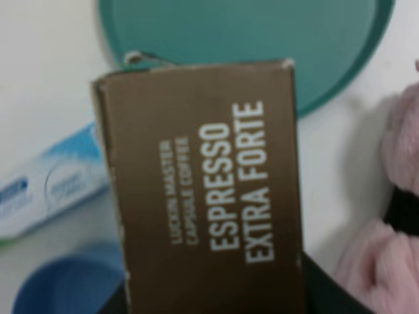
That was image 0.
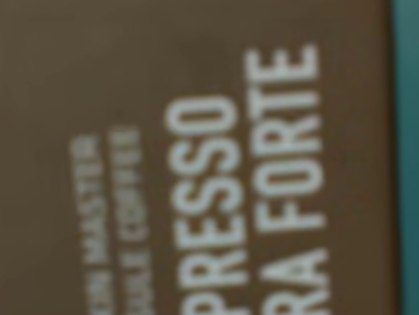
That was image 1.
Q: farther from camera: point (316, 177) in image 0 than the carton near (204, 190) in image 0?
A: yes
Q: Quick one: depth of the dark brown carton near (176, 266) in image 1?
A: 0.076 metres
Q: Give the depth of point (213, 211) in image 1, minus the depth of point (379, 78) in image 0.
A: -0.232 metres
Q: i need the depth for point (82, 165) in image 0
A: 0.329 metres
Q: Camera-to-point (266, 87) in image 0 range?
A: 0.072 metres
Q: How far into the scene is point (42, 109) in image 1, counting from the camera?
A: 0.073 metres
